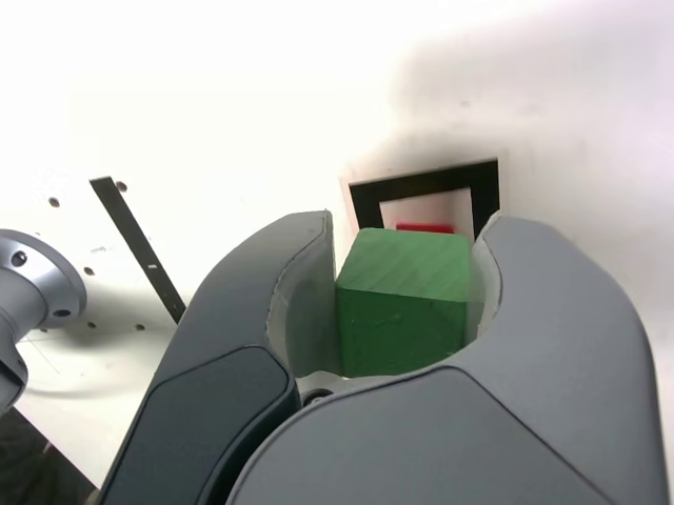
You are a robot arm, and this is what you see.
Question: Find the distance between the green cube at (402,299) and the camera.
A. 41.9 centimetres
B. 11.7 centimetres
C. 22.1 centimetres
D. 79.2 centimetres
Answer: B

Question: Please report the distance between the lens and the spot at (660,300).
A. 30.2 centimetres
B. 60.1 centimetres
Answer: A

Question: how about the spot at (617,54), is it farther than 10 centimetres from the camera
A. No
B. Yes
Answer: B

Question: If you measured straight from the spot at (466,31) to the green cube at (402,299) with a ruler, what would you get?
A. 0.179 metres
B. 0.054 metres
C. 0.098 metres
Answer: A

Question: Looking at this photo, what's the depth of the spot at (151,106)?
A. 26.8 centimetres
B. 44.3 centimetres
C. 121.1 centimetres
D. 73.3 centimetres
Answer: A

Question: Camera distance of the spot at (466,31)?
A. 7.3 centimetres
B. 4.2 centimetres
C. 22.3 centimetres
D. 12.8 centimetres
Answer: C

